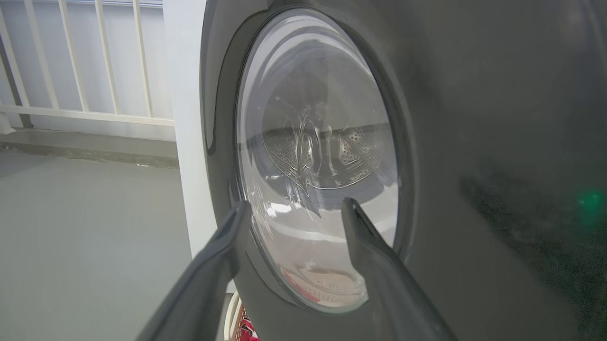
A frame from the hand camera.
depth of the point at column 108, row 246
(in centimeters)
about 69.1 centimeters

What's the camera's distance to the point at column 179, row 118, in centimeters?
about 40.6 centimeters

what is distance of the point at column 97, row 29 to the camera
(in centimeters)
about 96.9 centimeters

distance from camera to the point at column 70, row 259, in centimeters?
about 63.0 centimeters

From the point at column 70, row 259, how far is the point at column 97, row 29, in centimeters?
about 94.0 centimeters

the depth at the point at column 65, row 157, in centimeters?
about 115.3 centimeters

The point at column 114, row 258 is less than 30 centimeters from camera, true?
no

